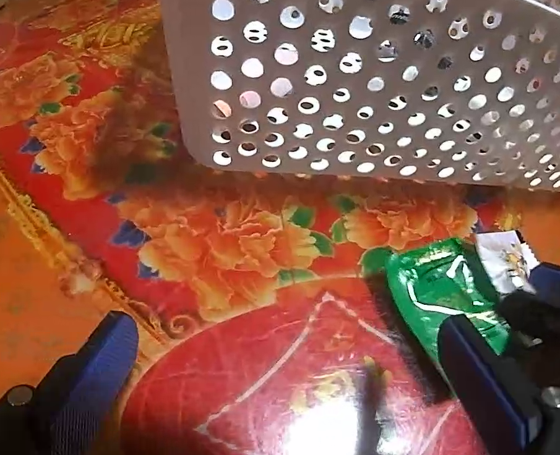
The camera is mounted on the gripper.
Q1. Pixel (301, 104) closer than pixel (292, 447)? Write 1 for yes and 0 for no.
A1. 0

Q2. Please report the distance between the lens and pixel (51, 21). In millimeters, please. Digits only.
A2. 299

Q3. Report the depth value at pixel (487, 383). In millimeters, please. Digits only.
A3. 78

